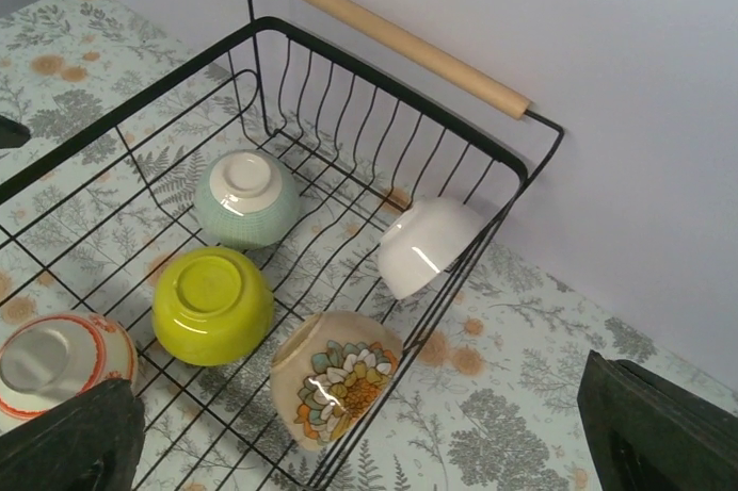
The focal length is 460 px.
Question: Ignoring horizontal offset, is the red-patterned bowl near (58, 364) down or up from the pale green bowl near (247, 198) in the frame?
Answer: down

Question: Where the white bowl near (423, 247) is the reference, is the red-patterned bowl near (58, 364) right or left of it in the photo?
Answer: left

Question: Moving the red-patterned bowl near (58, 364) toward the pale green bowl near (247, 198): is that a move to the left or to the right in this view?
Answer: right

